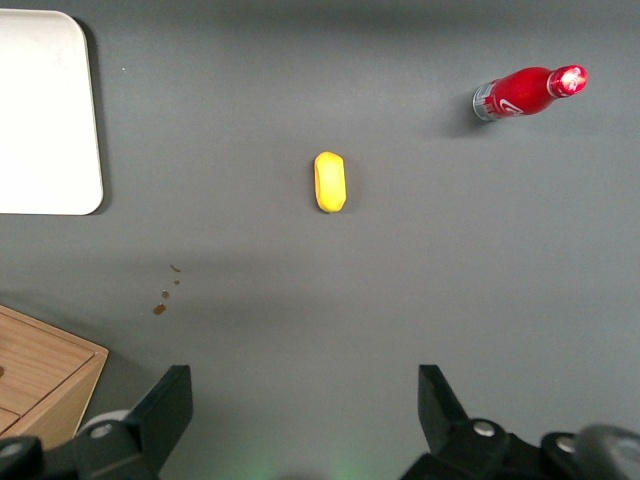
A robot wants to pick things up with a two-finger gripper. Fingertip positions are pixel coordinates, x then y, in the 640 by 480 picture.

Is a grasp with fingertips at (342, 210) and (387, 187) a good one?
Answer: No

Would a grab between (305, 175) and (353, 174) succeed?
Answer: Yes

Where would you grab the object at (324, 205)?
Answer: [[308, 183], [351, 180]]

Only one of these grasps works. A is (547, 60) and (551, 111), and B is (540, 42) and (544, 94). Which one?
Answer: A

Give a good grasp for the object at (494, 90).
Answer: [[545, 61], [551, 111]]

